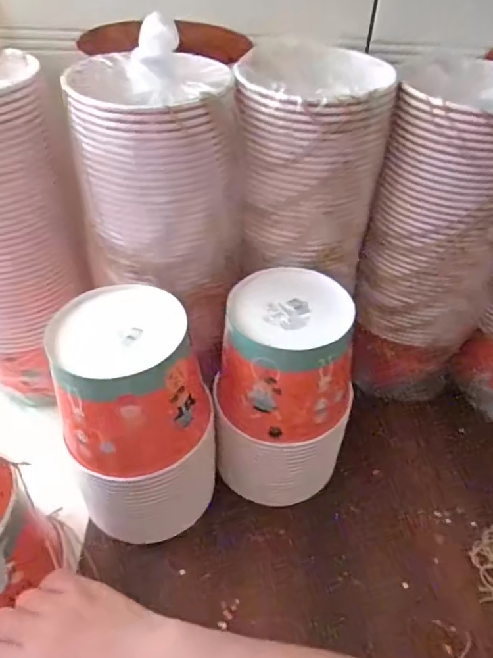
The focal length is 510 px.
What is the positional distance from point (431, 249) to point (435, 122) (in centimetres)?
14.2

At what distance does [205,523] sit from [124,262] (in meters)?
0.334

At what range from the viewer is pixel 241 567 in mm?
590

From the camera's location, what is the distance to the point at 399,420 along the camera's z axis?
2.374 ft

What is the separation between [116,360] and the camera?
463 mm

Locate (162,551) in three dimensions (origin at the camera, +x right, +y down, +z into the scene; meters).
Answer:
(-0.099, 0.264, 0.603)

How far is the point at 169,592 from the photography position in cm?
55.9

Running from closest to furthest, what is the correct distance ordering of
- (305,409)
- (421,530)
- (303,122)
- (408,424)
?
(303,122), (305,409), (421,530), (408,424)

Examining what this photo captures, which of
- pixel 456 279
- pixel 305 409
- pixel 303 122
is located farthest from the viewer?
pixel 456 279

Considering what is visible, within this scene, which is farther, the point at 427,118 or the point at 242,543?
the point at 242,543

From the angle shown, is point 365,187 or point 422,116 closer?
point 422,116

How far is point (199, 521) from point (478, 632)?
0.338 meters

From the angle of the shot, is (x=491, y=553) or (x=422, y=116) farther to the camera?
(x=491, y=553)

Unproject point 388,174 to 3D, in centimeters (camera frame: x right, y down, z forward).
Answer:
(15.5, -16.8, 55.2)

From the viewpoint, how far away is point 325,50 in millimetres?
566

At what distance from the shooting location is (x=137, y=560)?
1.943 feet

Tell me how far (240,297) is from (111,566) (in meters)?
0.343

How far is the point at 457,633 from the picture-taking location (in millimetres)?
564

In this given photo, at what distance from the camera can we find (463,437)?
717mm

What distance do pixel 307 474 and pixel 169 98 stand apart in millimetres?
441

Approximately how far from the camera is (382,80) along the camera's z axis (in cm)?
52.6

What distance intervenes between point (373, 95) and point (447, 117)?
0.075m

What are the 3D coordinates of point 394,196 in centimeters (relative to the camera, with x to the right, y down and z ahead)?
(16.3, -14.6, 56.1)
